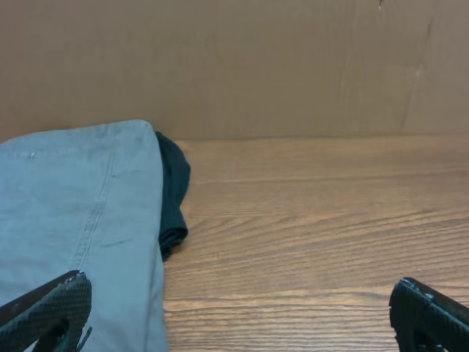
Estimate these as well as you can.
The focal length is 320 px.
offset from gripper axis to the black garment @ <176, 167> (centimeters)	9.9 to the left; 11.9 down
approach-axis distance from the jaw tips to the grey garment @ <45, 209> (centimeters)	23.4
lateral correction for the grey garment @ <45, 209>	left
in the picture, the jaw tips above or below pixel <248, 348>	above
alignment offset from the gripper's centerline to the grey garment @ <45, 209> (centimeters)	22.6 to the left; 11.8 down
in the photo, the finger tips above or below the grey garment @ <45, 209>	below
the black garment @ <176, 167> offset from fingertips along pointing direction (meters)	0.351
